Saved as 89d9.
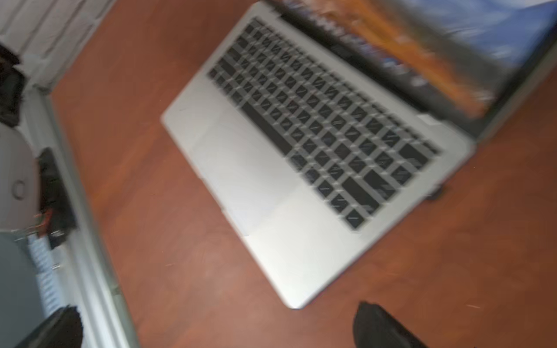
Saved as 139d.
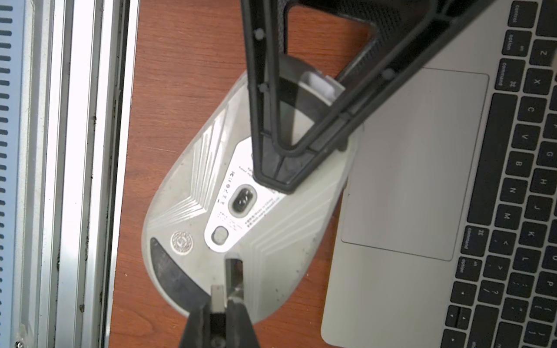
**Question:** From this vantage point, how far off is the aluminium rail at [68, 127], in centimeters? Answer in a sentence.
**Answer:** From where the picture was taken, the aluminium rail at [68, 127] is about 24.0 cm away.

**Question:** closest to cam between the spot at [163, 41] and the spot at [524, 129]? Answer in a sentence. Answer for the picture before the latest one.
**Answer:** Between the spot at [524, 129] and the spot at [163, 41], the nearer to the camera turns out to be the spot at [524, 129].

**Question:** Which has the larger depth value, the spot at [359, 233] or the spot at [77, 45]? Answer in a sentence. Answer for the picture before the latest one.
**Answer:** Comparing the spot at [359, 233] with the spot at [77, 45], the object at greater depth is the spot at [77, 45].

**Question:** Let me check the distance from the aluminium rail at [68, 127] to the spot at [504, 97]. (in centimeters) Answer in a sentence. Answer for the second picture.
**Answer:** The estimated distance from the spot at [504, 97] to the aluminium rail at [68, 127] is 36.0 cm.

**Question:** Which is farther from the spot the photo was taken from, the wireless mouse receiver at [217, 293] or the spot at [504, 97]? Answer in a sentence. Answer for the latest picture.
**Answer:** Comparing the spot at [504, 97] and the wireless mouse receiver at [217, 293], the more distant object is the spot at [504, 97].

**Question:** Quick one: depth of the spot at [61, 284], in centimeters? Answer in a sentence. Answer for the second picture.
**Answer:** Measured from the camera, the spot at [61, 284] is 26.3 cm away.

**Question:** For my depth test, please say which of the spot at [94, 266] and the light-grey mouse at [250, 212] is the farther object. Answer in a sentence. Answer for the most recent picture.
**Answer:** Between the spot at [94, 266] and the light-grey mouse at [250, 212], the greater distance from the camera belongs to the spot at [94, 266].

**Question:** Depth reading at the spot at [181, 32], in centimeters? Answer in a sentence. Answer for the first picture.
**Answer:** From where the picture was taken, the spot at [181, 32] is about 44.3 cm away.

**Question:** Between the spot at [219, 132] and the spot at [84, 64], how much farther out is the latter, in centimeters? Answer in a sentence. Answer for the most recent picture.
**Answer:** Seen from the camera, the spot at [84, 64] lies further off than the spot at [219, 132] by about 12.0 cm.

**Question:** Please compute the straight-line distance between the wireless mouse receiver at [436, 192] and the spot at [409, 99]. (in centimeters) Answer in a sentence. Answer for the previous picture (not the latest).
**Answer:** The vector from the wireless mouse receiver at [436, 192] to the spot at [409, 99] has a length of 8.4 cm.

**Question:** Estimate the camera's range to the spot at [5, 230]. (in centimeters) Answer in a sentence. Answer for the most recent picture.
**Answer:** From where the picture was taken, the spot at [5, 230] is about 24.8 cm away.

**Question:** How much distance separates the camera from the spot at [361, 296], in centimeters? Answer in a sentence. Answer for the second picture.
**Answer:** The camera is separated from the spot at [361, 296] by 27.6 cm.

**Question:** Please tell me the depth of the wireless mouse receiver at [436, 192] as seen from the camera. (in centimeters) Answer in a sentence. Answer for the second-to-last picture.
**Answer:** The depth at the wireless mouse receiver at [436, 192] is 29.4 cm.

